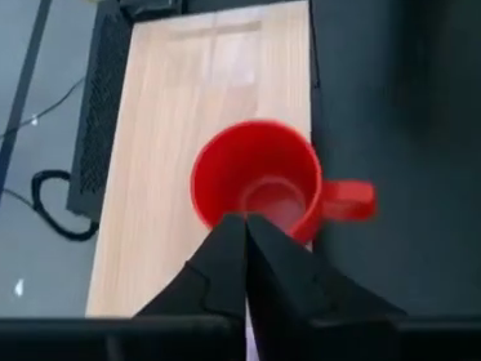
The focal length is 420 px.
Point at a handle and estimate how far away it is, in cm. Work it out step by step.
Pixel: (350, 203)
Opposite edges: (348, 181), (348, 219)
Apparent span = 219 - 181 = 38 px
Physical span ≈ 2.6 cm
Depth = focal length · physical span / apparent span = 420 · 2.6 / 38 = 28.7 cm
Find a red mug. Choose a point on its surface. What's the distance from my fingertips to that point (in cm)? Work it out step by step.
Where the fingertips would meet: at (244, 234), depth ≈ 11.0 cm
Red mug: at (258, 172), depth ≈ 31.5 cm
Forward = object depth - fingertip depth = 31.5 - 11.0 = 20.5 cm
Right of the fingertips ≈ 3.0 cm
Down from the fingertips ≈ -1.1 cm
Straight-line distance = √(forward² + right² + down²) = √(20.5² + 3.0² + (-1.1)²) = 20.7 cm
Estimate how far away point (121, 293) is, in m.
0.36
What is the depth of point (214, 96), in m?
0.41
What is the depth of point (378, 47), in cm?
53.3
